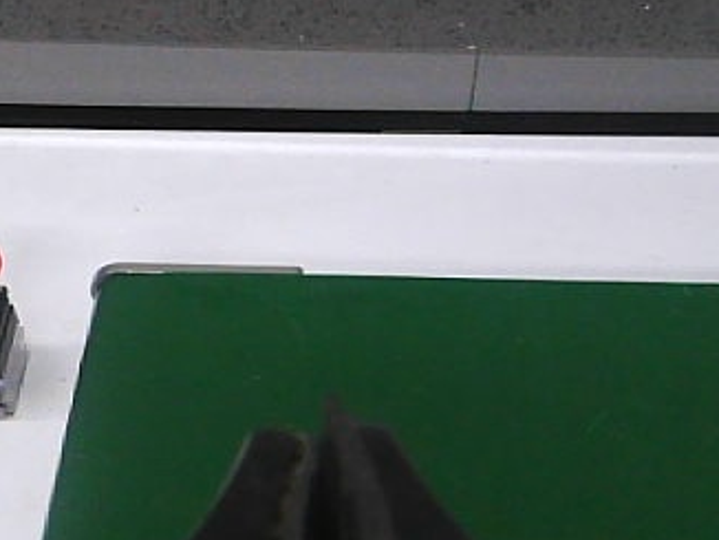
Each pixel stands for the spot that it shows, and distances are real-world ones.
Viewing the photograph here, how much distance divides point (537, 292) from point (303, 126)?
21.7 cm

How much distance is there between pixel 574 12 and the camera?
52.1 cm

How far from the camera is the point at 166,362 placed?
0.381m

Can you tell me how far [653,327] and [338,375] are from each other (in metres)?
0.117

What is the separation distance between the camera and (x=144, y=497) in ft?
1.128

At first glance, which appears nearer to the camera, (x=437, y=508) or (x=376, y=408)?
(x=437, y=508)

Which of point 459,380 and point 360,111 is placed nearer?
point 459,380

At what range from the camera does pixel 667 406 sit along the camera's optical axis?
0.374 meters

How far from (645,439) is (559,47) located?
241 millimetres

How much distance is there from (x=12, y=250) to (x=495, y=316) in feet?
0.794

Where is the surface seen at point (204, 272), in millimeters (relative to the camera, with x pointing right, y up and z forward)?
(-59, -1, 408)

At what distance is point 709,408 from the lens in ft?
1.230

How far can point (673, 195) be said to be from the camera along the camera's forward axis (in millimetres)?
548

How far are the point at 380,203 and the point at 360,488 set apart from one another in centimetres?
43.8

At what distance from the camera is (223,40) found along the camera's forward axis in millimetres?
532

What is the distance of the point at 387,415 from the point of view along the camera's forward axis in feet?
1.211

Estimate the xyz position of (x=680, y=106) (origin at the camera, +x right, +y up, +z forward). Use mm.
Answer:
(169, 86, 578)

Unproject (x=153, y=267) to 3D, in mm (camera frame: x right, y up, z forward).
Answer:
(-79, 1, 409)

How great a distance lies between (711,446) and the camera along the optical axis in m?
0.364

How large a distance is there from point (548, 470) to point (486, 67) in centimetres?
26.1

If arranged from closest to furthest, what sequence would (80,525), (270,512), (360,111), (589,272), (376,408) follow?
(270,512), (80,525), (376,408), (589,272), (360,111)

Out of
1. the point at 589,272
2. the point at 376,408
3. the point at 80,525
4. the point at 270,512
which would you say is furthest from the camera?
the point at 589,272

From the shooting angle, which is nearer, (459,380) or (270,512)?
(270,512)
